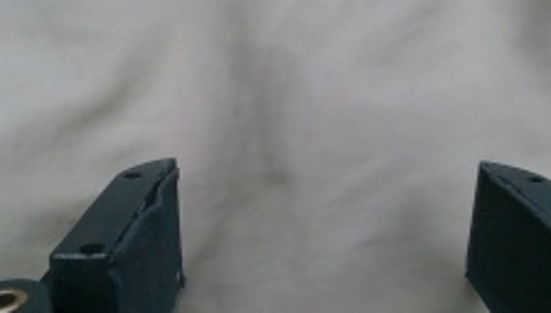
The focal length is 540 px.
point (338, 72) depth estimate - 151 millimeters
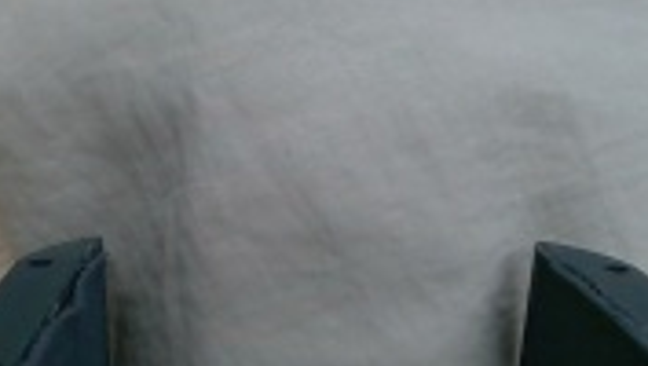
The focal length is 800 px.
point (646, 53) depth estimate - 115 millimeters
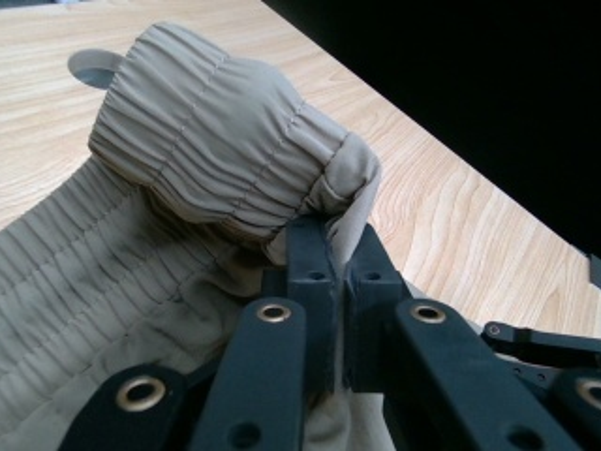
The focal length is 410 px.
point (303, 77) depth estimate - 414 millimeters
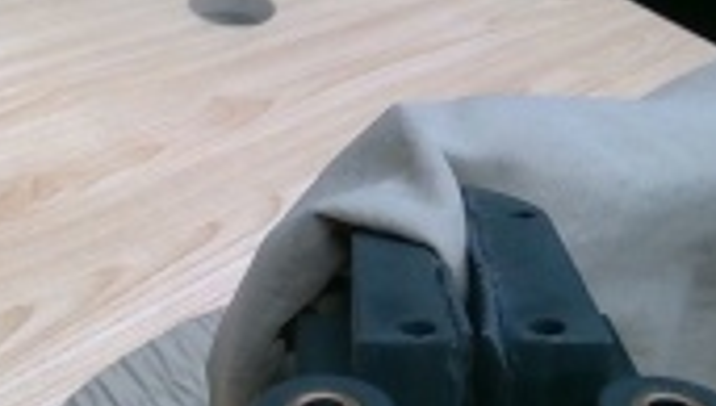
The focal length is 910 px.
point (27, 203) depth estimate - 372 millimeters
